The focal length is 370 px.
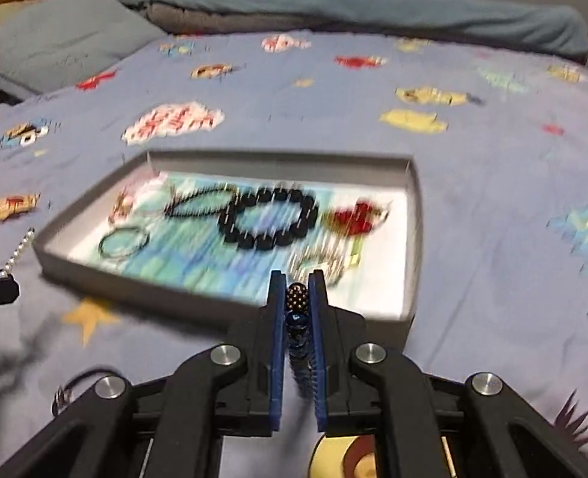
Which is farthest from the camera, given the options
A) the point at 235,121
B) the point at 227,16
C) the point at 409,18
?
the point at 227,16

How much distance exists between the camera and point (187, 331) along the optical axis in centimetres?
22.7

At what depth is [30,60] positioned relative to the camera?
0.707m

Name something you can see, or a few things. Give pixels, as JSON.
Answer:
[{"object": "dark blue beaded bracelet", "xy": [297, 323]}, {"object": "tray", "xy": [410, 281]}]

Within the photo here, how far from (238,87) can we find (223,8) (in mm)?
725

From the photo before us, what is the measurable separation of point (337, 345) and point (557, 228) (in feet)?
0.964

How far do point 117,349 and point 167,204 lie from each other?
16.9 centimetres

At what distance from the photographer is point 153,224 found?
32.5cm

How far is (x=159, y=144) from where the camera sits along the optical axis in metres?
0.473

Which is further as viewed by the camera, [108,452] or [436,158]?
[436,158]

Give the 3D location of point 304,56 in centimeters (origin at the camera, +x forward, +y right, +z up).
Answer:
(83.6, 2.7, 44.8)

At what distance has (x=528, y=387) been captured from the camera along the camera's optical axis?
0.165 metres

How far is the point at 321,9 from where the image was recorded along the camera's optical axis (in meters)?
1.061

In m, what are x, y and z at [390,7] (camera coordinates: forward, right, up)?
(1.019, 0.323, 0.753)

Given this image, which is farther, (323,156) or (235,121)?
(235,121)

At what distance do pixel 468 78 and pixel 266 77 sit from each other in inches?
16.75

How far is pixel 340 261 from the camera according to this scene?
0.268m

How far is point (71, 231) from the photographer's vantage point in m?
0.300
